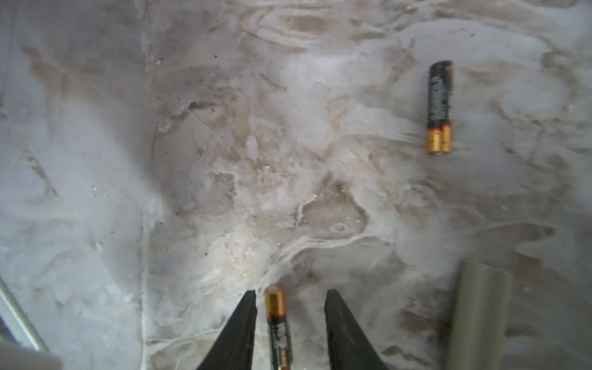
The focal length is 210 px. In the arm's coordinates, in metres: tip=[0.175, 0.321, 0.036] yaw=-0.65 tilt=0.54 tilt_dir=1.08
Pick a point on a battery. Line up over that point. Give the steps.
Battery: at (441, 70)
Where the gripper would land: (292, 283)
Offset right in the picture ≈ 0.076 m
Offset up in the picture ≈ 0.103 m
Picture right, in the arm's axes = (cos(yaw), sin(yaw)) = (cos(-0.65), sin(-0.65)) = (0.796, -0.605)
Picture up, in the arm's axes = (-sin(yaw), cos(yaw)) = (0.605, 0.796)
Move = offset right · picture right + offset up · picture up = 0.076 · (0.796, -0.605) + 0.103 · (0.605, 0.796) = (0.123, 0.036) m
New position = tip + move = (0.175, 0.321) + (0.123, 0.036) = (0.298, 0.357) m
Distance to move = √(0.123² + 0.036²) = 0.128 m
Already lined up (within 0.02 m)? 0.128 ≥ 0.02, so no
